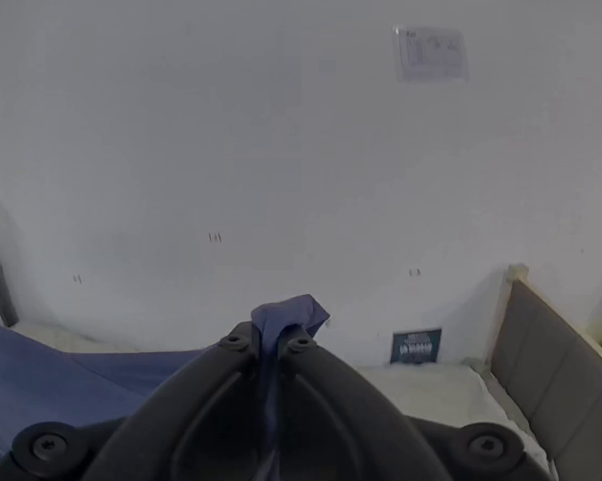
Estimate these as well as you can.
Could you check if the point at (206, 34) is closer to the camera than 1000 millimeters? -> Yes.
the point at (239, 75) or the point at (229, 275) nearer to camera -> The point at (239, 75).
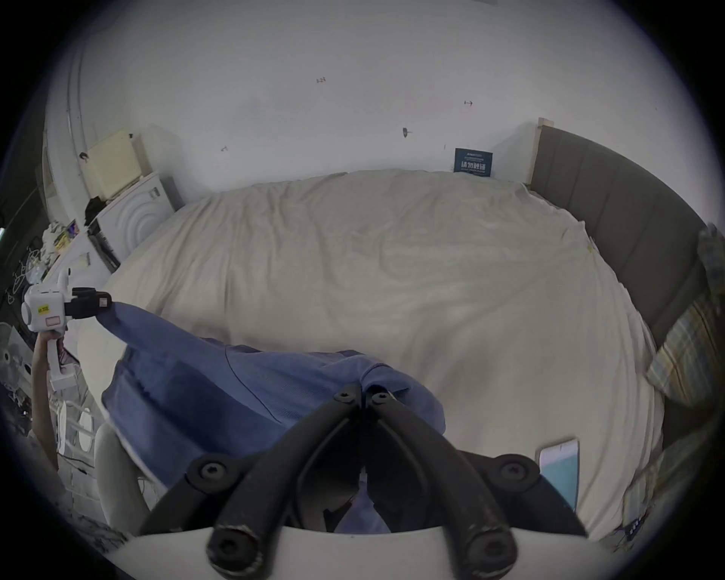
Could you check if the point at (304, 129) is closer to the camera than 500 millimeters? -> No.
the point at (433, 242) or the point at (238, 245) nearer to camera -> The point at (433, 242).
